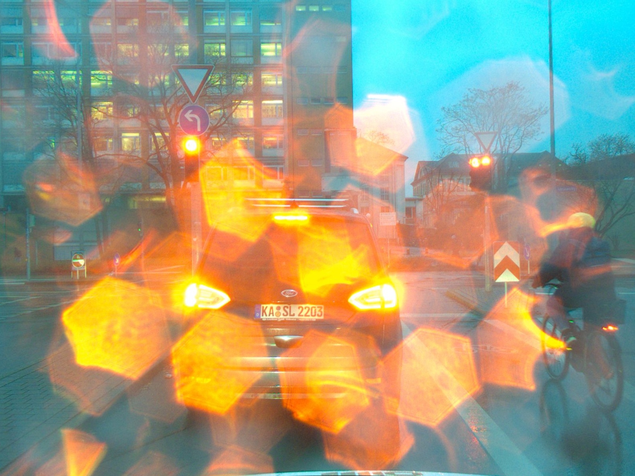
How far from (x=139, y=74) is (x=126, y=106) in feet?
2.10

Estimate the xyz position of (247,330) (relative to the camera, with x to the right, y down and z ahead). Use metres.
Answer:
(-0.49, 0.63, 4.59)

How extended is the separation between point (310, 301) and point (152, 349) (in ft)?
12.6

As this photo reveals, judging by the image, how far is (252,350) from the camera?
4.65m

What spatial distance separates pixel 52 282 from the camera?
2829 centimetres

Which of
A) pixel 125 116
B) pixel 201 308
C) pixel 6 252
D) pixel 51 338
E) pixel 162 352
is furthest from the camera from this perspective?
pixel 6 252

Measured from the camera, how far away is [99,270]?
28988mm

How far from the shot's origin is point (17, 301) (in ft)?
91.2

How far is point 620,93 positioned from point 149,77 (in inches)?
348

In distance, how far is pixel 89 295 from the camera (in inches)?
1130

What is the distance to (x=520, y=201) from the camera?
15.2 metres

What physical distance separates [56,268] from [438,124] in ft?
64.4

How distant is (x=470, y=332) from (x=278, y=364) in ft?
27.9

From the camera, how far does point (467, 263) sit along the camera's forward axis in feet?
41.1

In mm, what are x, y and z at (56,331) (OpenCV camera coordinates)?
(-11285, 3841, 28173)

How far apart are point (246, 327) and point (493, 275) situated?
8744 millimetres

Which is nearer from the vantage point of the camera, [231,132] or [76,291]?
[231,132]

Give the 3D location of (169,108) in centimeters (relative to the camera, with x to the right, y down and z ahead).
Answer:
(-287, -239, 1249)

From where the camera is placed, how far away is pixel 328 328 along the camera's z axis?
4685 millimetres

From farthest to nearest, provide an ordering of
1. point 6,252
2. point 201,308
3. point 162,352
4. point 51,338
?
point 6,252 > point 51,338 > point 162,352 > point 201,308

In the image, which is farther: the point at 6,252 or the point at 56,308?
the point at 6,252

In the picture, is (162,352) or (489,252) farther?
(489,252)

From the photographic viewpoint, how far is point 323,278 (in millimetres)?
4752
